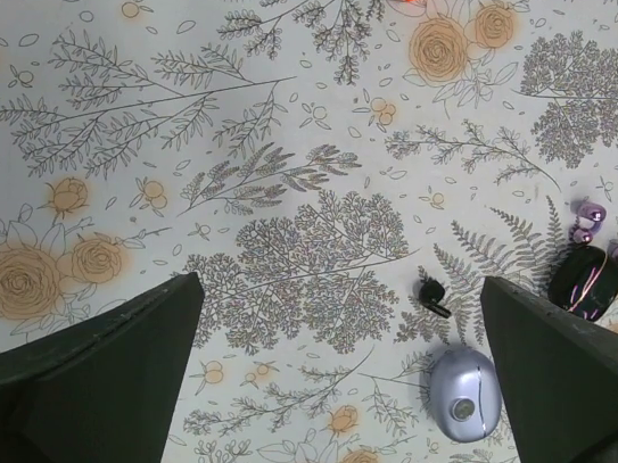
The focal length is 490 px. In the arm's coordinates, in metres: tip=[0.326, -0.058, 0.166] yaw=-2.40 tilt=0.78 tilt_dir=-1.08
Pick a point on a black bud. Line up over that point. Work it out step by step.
Black bud: pixel (433, 296)
Spot straight below the gripper: (281, 223)
Offset right in the picture ~ 0.097 m
Offset up in the picture ~ -0.050 m
Picture right, in the arm's axes = (cos(yaw), sin(yaw)) = (cos(-2.40), sin(-2.40)) = (-0.737, -0.675)
Picture up, in the arm's axes = (-sin(yaw), cos(yaw)) = (0.675, -0.737)
Move = offset right * picture right + offset up * picture up = 0.097 * (-0.737, -0.675) + (-0.050) * (0.675, -0.737) = (-0.105, -0.029) m
New position = tip + move = (0.326, -0.058) + (-0.105, -0.029) = (0.221, -0.087) m
Distance to move = sqrt((-0.105)**2 + (-0.029)**2) = 0.109 m
Already lined up (within 0.02 m)? 0.109 >= 0.02, so no
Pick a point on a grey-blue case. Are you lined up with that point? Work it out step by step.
Grey-blue case: pixel (463, 393)
Spot straight below the gripper: (281, 223)
Offset right in the picture ~ 0.114 m
Offset up in the picture ~ -0.111 m
Picture right, in the arm's axes = (cos(yaw), sin(yaw)) = (cos(-2.40), sin(-2.40)) = (-0.737, -0.675)
Picture up, in the arm's axes = (-sin(yaw), cos(yaw)) = (0.675, -0.737)
Move = offset right * picture right + offset up * picture up = 0.114 * (-0.737, -0.675) + (-0.111) * (0.675, -0.737) = (-0.159, 0.005) m
New position = tip + move = (0.326, -0.058) + (-0.159, 0.005) = (0.167, -0.053) m
Distance to move = sqrt((-0.159)**2 + 0.005**2) = 0.159 m
Lined up (within 0.02 m)? 0.159 >= 0.02, so no
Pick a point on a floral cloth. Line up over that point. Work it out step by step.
Floral cloth: pixel (202, 116)
Spot straight below the gripper: (281, 223)
Offset right in the picture ~ -0.044 m
Offset up in the picture ~ 0.062 m
Picture right, in the arm's axes = (cos(yaw), sin(yaw)) = (cos(-2.40), sin(-2.40)) = (-0.737, -0.675)
Picture up, in the arm's axes = (-sin(yaw), cos(yaw)) = (0.675, -0.737)
Move = offset right * picture right + offset up * picture up = -0.044 * (-0.737, -0.675) + 0.062 * (0.675, -0.737) = (0.074, -0.016) m
New position = tip + move = (0.326, -0.058) + (0.074, -0.016) = (0.400, -0.074) m
Distance to move = sqrt(0.074**2 + (-0.016)**2) = 0.076 m
Already lined up (within 0.02 m)? 0.076 >= 0.02, so no
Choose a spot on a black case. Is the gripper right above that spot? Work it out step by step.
Black case: pixel (585, 281)
Spot straight below the gripper: (281, 223)
Offset right in the picture ~ 0.202 m
Offset up in the picture ~ -0.043 m
Picture right, in the arm's axes = (cos(yaw), sin(yaw)) = (cos(-2.40), sin(-2.40)) = (-0.737, -0.675)
Picture up, in the arm's axes = (-sin(yaw), cos(yaw)) = (0.675, -0.737)
Move = offset right * picture right + offset up * picture up = 0.202 * (-0.737, -0.675) + (-0.043) * (0.675, -0.737) = (-0.178, -0.105) m
New position = tip + move = (0.326, -0.058) + (-0.178, -0.105) = (0.148, -0.163) m
Distance to move = sqrt((-0.178)**2 + (-0.105)**2) = 0.207 m
Lined up (within 0.02 m)? 0.207 >= 0.02, so no
